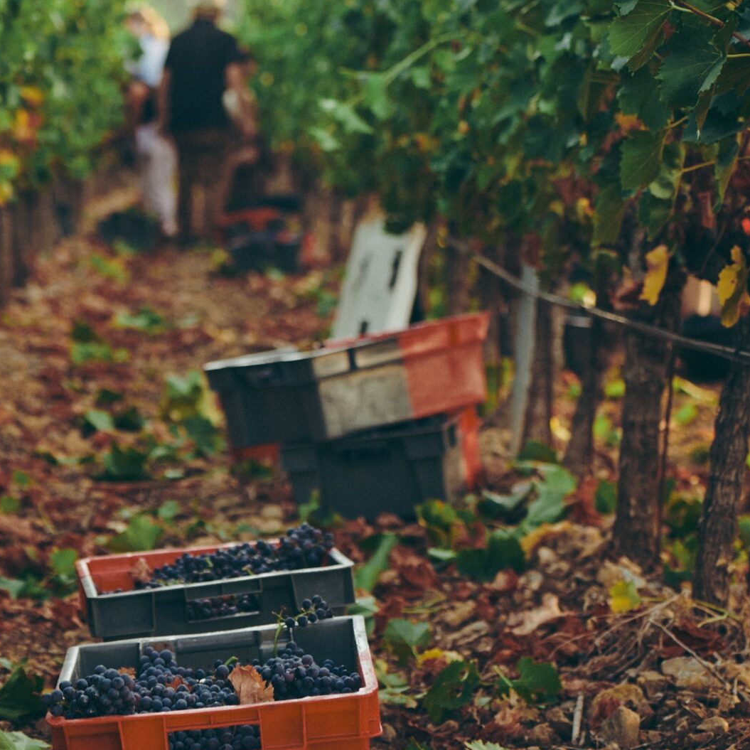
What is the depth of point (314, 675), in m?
3.035
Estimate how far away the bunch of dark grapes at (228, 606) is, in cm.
364.3
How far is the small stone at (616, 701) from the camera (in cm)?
372.3
